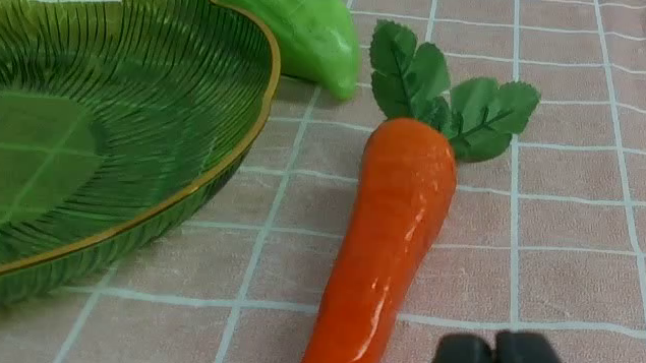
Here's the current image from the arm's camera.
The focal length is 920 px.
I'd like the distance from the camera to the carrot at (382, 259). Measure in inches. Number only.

11.6

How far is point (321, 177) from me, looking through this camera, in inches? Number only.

14.8

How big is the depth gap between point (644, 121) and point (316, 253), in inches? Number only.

2.9

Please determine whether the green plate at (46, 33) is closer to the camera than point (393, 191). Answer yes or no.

No.

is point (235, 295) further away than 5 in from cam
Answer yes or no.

Yes.

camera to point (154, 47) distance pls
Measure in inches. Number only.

17.5

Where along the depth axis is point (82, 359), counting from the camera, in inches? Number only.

11.8

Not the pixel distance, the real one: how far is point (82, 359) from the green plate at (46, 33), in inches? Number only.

7.9

